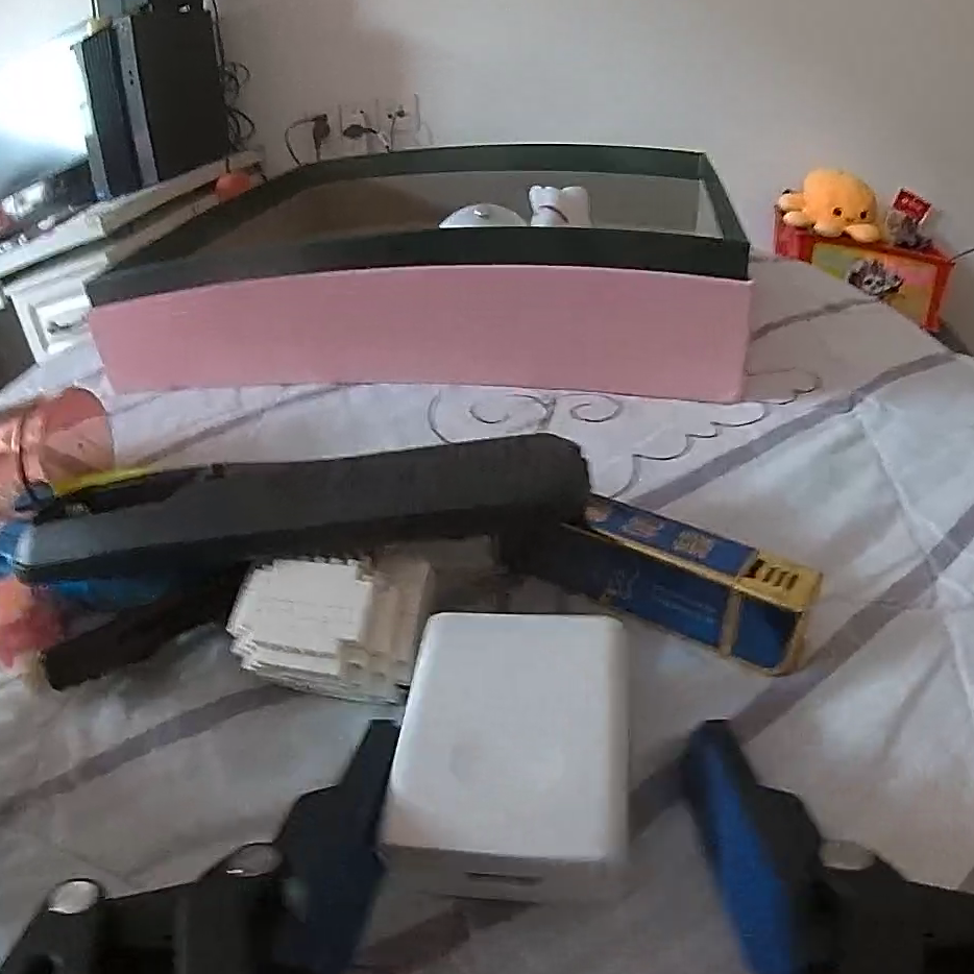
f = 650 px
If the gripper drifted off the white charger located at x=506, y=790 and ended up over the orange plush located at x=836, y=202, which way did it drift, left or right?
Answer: right
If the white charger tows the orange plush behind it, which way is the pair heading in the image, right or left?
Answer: left
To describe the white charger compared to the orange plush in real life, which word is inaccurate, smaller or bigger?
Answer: bigger
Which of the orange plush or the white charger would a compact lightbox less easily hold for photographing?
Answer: the orange plush
